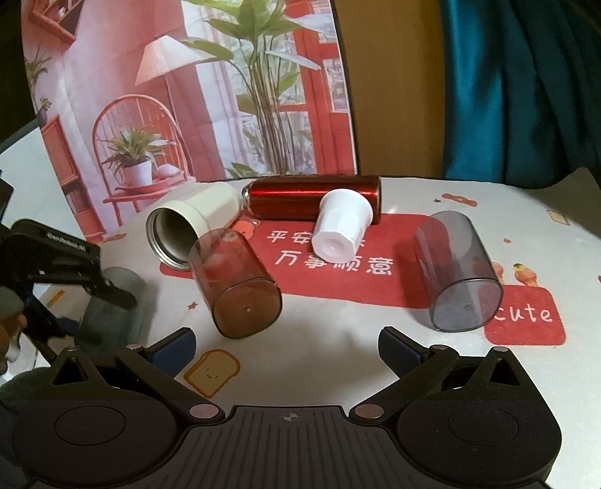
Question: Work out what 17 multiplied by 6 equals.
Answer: 102

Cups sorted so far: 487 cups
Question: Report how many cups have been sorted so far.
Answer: 487 cups

Question: Looking at this photo, what's the depth of pixel x=267, y=382?
Answer: about 20.1 centimeters

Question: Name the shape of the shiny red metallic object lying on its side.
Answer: cylinder

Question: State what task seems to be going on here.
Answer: Robotic handling of cups

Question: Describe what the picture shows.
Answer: Several cups and a shiny red cylinder lie on a white table covering with red printed patches, with black grippers in view and a pink printed backdrop and teal curtain behind.

